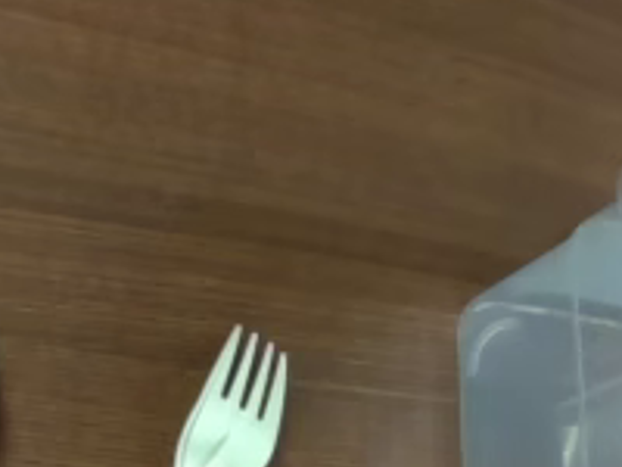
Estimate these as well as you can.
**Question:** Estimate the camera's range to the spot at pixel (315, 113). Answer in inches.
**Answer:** 14.2 in.

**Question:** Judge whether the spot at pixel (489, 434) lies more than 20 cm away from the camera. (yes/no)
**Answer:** Yes.

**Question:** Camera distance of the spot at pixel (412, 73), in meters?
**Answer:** The spot at pixel (412, 73) sits about 0.389 m away.

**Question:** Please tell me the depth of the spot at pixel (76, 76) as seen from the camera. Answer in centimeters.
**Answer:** That's 32.4 cm.

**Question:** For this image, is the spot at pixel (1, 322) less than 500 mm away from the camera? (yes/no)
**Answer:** Yes.

